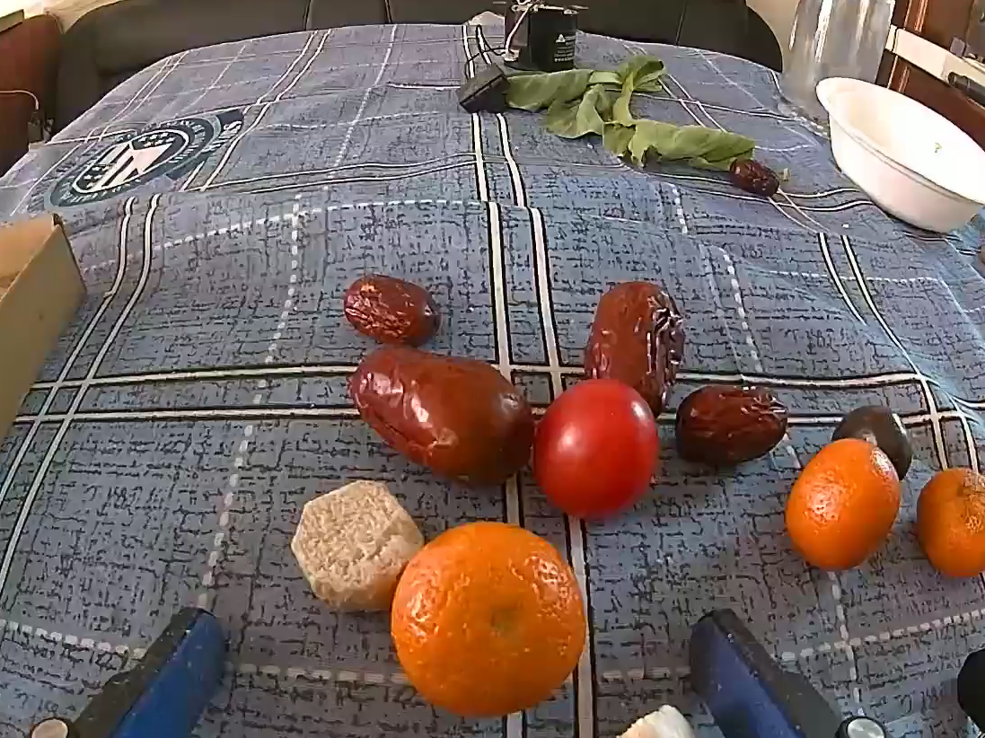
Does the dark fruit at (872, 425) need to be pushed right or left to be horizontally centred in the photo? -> left
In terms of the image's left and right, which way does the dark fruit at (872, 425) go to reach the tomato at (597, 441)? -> left
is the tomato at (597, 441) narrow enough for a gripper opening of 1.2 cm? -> nope
